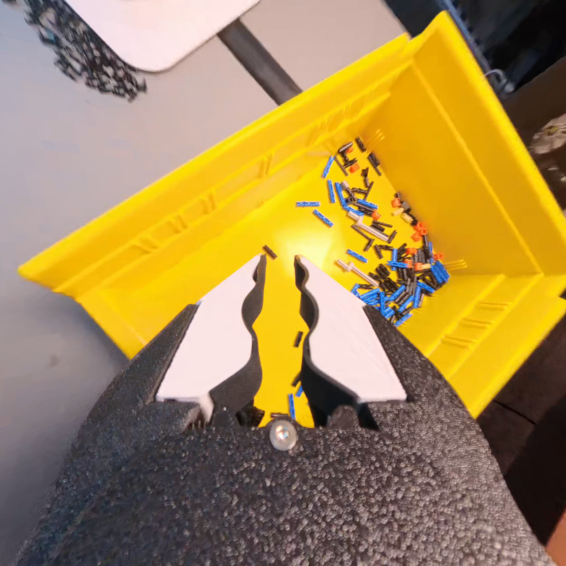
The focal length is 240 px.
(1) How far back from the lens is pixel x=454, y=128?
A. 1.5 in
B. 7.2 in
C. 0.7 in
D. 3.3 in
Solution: B
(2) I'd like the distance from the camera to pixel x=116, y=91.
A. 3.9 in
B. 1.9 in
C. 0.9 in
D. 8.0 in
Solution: D
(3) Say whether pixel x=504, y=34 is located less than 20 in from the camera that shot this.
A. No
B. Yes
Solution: A
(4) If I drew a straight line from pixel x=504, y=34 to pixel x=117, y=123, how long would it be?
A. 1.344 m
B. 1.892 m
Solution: B
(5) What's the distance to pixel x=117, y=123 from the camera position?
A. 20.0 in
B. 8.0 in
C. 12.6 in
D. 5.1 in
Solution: B
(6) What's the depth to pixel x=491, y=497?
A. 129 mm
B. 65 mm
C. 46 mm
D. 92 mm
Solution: C
